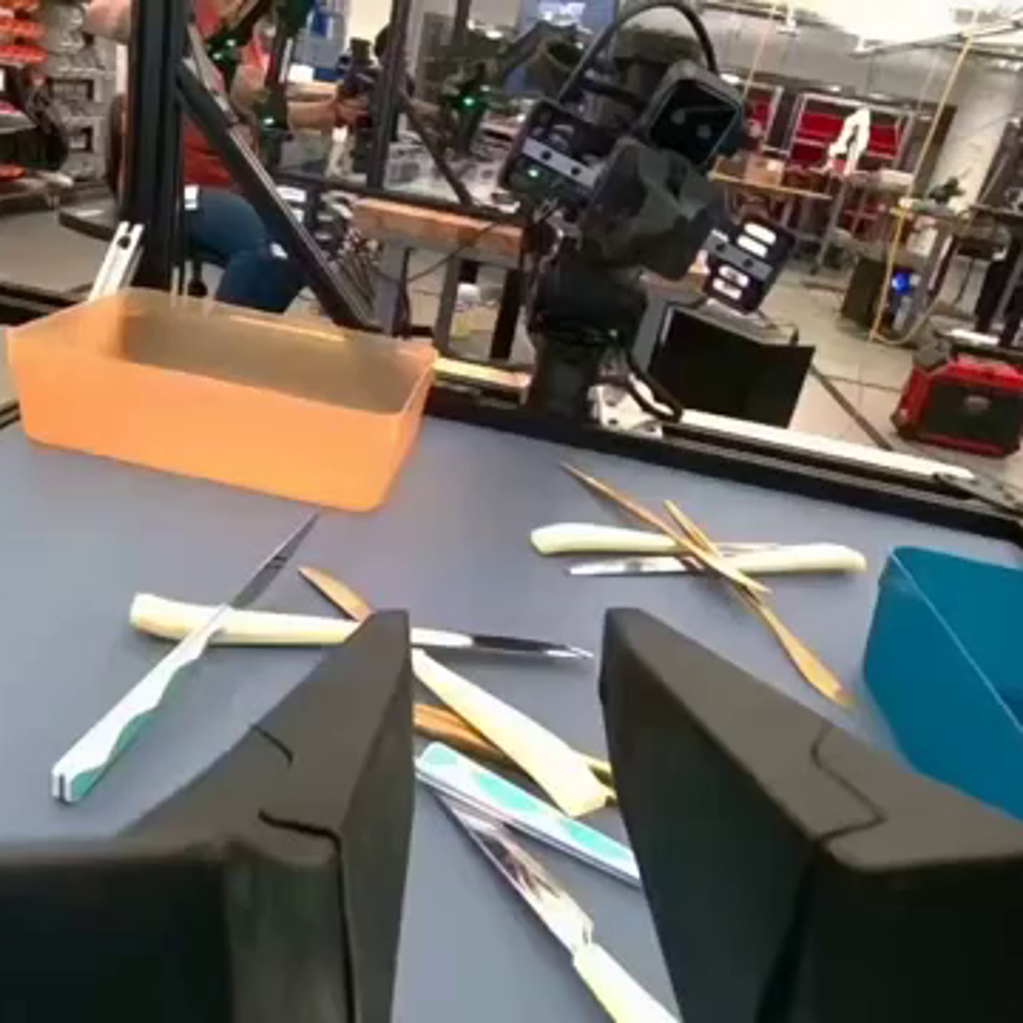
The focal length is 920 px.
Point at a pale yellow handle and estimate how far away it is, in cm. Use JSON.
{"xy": [515, 734], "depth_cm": 37.5}
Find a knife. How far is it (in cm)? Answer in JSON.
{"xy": [112, 734], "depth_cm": 33.6}
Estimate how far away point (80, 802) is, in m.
0.316
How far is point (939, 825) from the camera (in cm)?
5.8
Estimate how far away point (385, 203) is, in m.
2.119
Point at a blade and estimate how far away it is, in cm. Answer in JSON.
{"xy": [566, 922], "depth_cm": 29.7}
